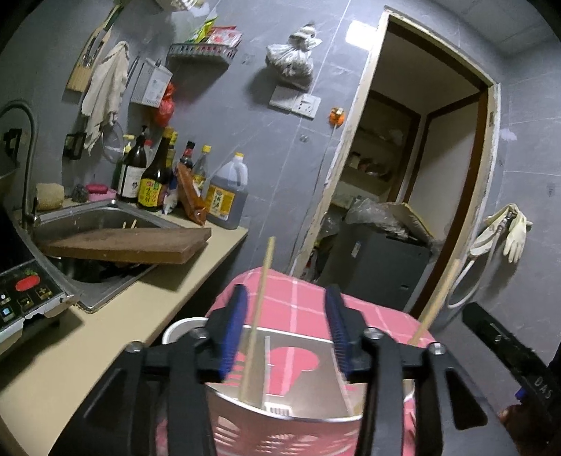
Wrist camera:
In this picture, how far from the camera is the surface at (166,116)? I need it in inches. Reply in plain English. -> The camera sees the surface at (166,116) at a depth of 28 in.
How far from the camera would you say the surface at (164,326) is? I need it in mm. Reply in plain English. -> Along the camera's viewing axis, the surface at (164,326) is 264 mm out.
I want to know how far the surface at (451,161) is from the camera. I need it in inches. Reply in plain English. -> Relative to the camera, the surface at (451,161) sits at a depth of 48 in.
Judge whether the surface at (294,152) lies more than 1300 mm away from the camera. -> no
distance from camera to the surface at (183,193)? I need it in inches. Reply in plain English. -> From the lens, the surface at (183,193) is about 25 in away.
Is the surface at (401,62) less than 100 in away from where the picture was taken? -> yes
